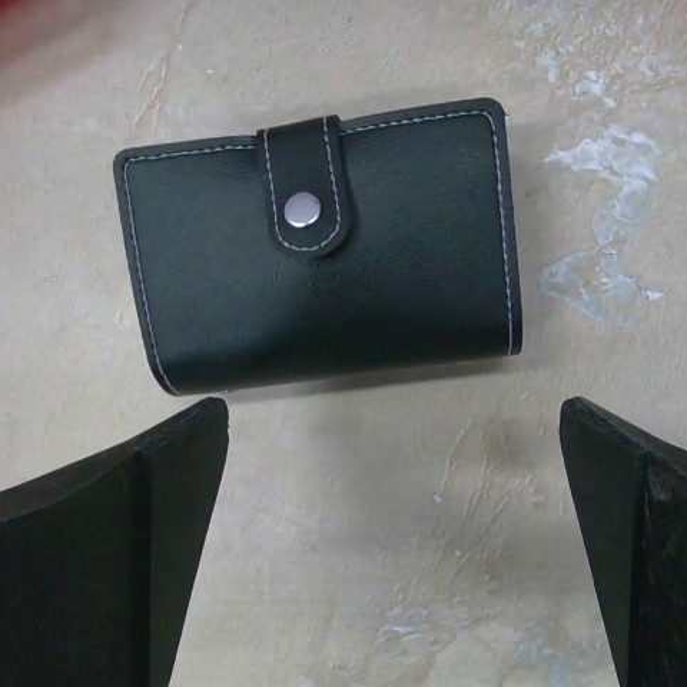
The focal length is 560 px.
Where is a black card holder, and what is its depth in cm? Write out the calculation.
Position in the image: (325, 246)
Opposite edges: (131, 270), (513, 224)
Size in the image = sqrt((513 - 131)^2 + (270 - 224)^2) = 385 px
Physical size ≈ 10.3 cm
Depth = focal length * physical size / size in the image = 560 * 10.3 / 385 = 15.0 cm
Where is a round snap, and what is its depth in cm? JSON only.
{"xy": [304, 208], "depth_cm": 14.3}
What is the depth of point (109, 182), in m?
0.18
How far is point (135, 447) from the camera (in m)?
0.11
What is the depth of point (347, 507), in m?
0.19
